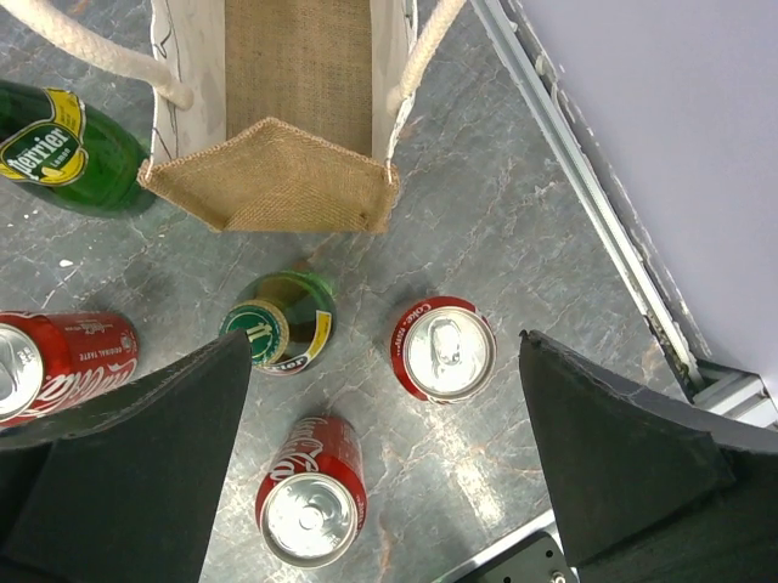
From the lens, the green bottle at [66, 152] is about 10 inches away.
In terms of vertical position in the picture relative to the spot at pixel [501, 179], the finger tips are further down.
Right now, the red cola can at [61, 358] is 9 inches from the gripper tips.
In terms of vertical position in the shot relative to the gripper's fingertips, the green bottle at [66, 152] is further up.
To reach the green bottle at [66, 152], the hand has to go left.
